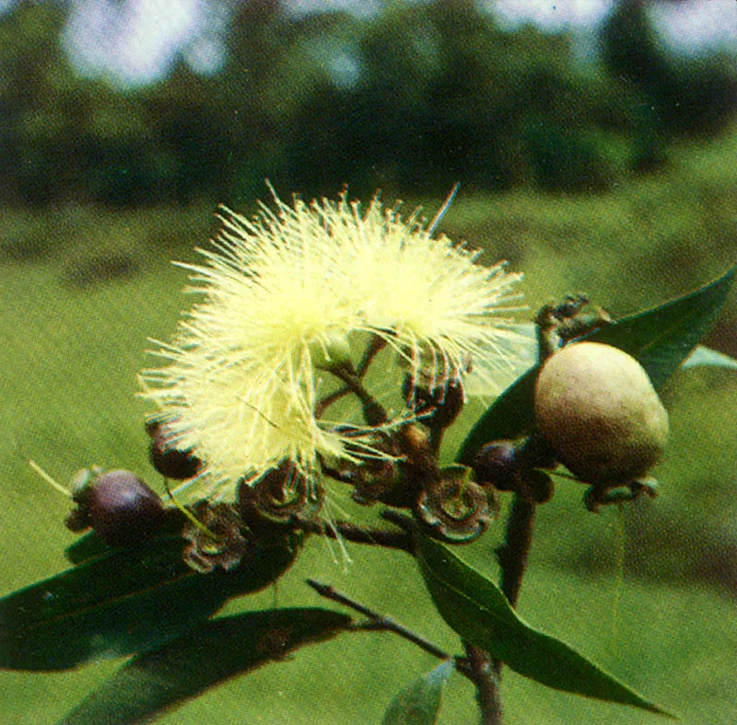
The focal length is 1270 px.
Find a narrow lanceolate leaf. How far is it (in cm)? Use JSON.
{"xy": [511, 630], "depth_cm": 30.5}
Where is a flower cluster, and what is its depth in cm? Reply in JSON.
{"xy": [313, 332], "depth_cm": 32.3}
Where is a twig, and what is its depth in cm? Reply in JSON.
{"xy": [379, 619], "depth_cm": 36.5}
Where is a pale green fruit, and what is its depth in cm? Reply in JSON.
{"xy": [601, 414], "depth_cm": 29.6}
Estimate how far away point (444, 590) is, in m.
0.319
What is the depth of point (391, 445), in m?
0.316
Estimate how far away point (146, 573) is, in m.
0.356
